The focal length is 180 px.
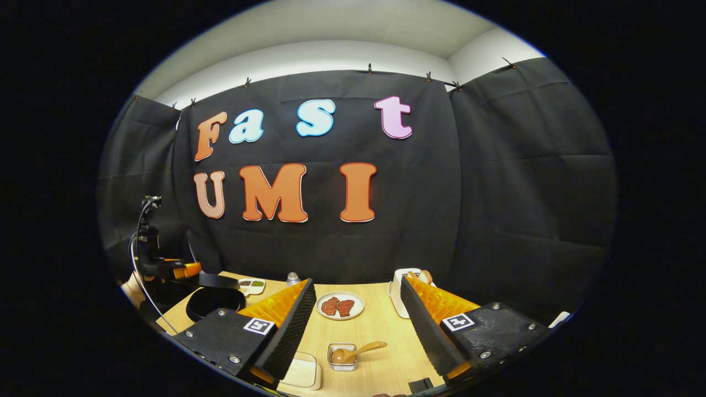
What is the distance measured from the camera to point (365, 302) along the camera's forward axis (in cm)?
65.7

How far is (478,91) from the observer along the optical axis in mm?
605

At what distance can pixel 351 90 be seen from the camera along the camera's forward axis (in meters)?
0.757

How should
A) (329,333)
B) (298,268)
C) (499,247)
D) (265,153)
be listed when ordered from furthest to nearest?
1. (298,268)
2. (265,153)
3. (499,247)
4. (329,333)

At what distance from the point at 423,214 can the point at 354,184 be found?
1.270 ft

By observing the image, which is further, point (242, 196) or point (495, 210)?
point (242, 196)

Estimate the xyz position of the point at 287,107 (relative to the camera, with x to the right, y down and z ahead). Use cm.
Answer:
(-35.2, -56.5, 75.0)

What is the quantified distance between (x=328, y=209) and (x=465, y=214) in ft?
2.335

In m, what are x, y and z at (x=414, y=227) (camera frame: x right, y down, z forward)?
(0.302, 0.147, 0.854)

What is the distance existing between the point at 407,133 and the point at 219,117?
1.117 m

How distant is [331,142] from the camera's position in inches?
30.90

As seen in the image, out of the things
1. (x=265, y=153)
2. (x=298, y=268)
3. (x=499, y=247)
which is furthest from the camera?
(x=298, y=268)

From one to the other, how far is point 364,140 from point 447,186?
1.656 feet

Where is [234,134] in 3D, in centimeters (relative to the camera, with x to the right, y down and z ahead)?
(-67.6, -42.9, 74.8)

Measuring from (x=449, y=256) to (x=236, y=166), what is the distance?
1314 millimetres

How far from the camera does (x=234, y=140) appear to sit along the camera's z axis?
75.3 centimetres

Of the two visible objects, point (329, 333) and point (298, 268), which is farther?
point (298, 268)

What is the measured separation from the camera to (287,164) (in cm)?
78.4

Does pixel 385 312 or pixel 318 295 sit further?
pixel 318 295

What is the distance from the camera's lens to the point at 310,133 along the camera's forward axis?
0.774 meters

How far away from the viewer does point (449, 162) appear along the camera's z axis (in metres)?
0.821

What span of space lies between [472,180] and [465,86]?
2.199ft

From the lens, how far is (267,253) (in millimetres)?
839
